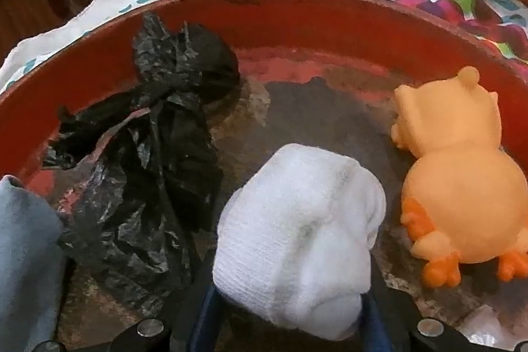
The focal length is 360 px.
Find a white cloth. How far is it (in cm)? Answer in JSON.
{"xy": [297, 231], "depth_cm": 8.8}
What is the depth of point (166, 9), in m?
0.170
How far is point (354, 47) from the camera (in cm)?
18.6
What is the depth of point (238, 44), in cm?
19.2
